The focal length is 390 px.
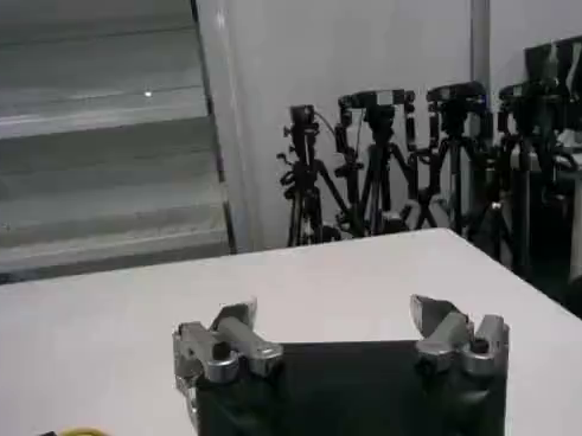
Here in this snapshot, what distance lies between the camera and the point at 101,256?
1.197 meters

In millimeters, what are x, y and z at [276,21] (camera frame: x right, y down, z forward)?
(-55, -807, 1639)

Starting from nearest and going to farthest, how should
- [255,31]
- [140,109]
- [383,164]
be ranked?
[140,109] → [383,164] → [255,31]

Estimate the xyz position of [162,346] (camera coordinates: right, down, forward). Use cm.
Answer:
(-15.4, 15.6, 48.9)

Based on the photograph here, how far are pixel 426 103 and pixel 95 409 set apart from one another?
5.477 feet

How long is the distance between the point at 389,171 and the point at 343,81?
50.2 centimetres

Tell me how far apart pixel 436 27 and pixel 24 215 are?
182.4 cm

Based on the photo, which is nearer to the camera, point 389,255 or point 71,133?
point 389,255

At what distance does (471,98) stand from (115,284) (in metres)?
1.177

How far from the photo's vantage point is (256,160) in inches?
68.09

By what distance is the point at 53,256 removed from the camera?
1195mm

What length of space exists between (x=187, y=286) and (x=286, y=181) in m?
0.850

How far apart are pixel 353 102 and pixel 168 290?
2.941 ft

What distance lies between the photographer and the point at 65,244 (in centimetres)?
127.7

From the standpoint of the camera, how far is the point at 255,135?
1712 mm

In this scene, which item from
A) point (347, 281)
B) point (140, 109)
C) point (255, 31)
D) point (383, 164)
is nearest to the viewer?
point (347, 281)

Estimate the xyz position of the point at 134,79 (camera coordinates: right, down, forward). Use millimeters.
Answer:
(-565, -501, 1492)

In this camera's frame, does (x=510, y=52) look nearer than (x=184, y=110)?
No

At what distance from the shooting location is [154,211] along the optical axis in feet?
5.061

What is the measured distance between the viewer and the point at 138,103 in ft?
4.901

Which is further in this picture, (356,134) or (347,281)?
(356,134)

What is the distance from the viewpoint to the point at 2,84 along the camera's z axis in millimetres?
1484

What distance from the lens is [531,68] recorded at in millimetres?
1658
